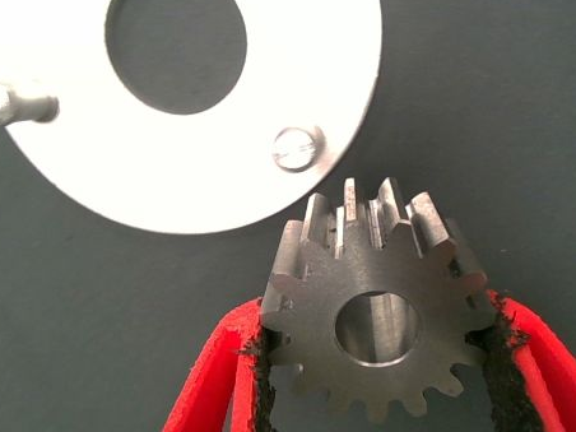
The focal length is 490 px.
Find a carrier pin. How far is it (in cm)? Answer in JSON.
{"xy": [298, 148], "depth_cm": 16.2}
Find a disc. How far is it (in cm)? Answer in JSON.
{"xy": [74, 154], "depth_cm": 17.1}
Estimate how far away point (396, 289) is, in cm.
8.2
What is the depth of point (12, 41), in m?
0.16
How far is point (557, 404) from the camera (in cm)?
7.5
